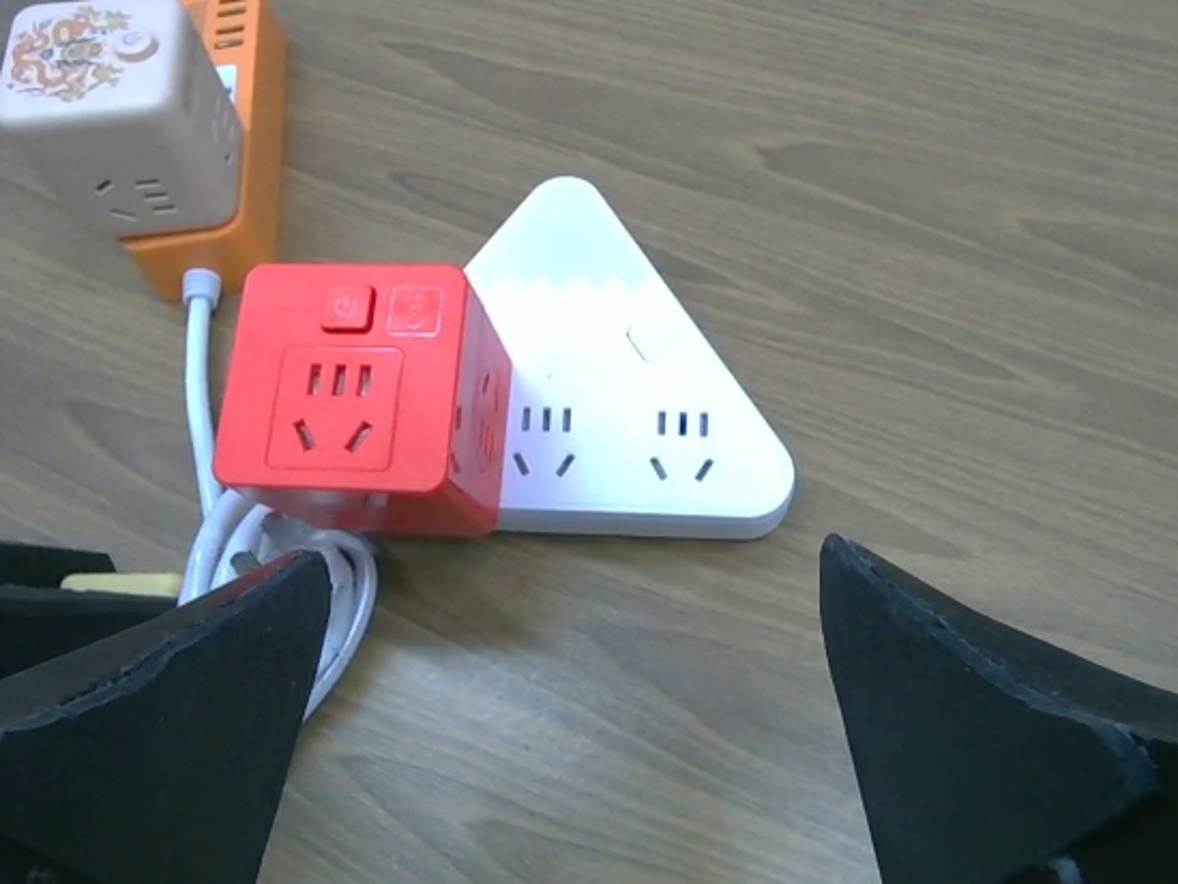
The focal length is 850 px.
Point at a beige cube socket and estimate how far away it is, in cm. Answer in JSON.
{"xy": [116, 119], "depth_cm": 26.2}
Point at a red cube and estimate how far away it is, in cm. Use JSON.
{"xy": [352, 400], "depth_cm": 20.3}
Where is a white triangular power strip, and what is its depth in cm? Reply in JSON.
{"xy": [621, 400], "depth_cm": 25.8}
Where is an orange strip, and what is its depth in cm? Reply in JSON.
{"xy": [243, 67], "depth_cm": 35.5}
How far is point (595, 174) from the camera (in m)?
0.354
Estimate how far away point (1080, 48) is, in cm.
37.2
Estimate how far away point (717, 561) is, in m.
0.272
